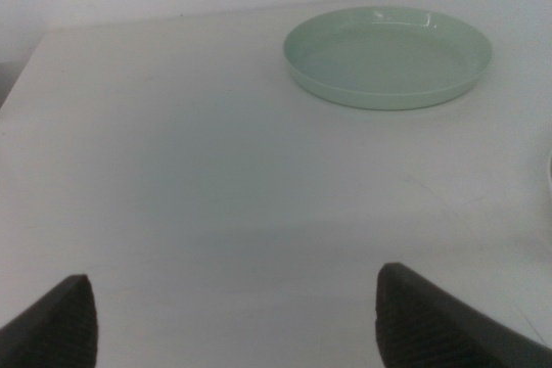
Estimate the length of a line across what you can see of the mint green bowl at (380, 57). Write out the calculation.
True size: about 17.9 cm
Edges: (286, 58), (490, 58)
Apparent size = 490 - 286 = 204 px
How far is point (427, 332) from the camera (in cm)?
9.2
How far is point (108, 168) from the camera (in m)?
0.357
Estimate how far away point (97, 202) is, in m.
0.327
